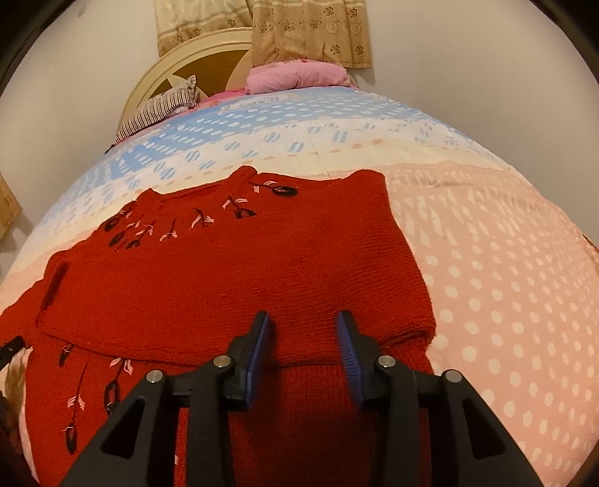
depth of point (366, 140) 31.1 cm.
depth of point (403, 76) 126.6 cm.
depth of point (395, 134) 33.5 cm.
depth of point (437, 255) 15.1 cm.
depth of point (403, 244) 14.2 cm.
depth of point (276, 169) 27.5 cm.
